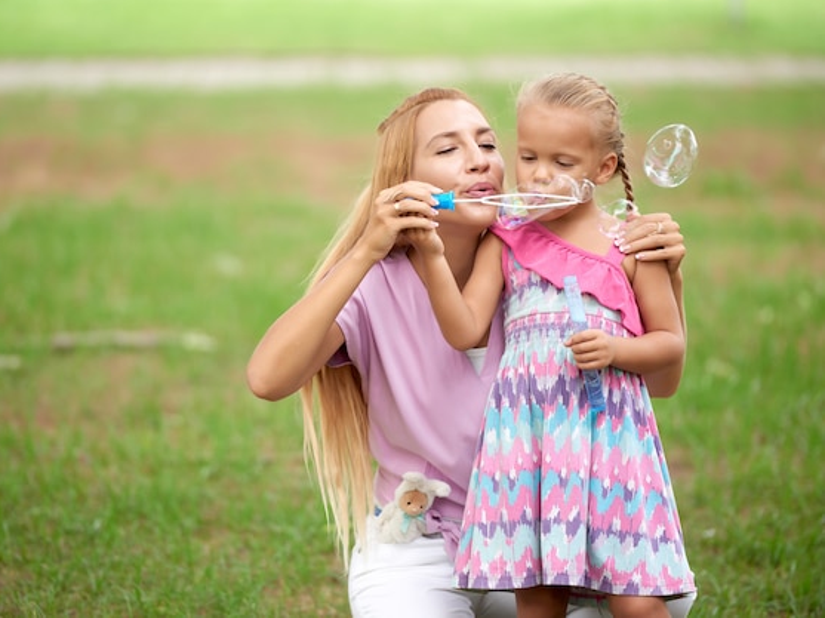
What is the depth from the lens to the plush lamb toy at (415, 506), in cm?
586.2
